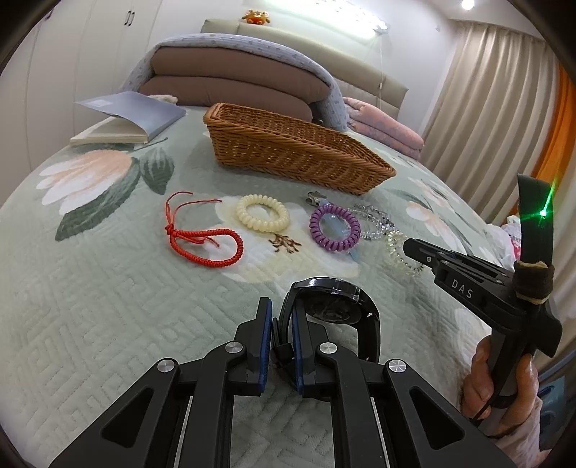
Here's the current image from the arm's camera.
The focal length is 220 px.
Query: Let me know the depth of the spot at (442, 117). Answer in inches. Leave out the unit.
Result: 61.1
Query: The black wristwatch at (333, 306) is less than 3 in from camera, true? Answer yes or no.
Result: No.
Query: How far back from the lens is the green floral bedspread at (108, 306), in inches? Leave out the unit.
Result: 4.0
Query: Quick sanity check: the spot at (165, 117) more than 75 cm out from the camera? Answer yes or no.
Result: No.
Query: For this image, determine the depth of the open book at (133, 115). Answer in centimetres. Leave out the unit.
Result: 26.3
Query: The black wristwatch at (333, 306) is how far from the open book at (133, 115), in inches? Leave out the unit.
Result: 15.9
